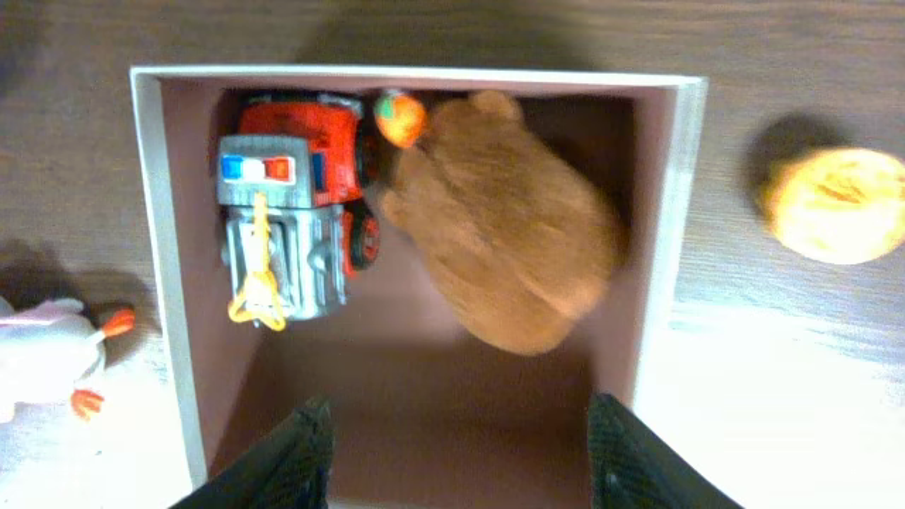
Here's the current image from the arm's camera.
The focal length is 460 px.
Horizontal move in the image needed to bring the brown plush animal to the yellow toy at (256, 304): left.
The way the brown plush animal must go, vertically in the frame, to land at the yellow toy is down.
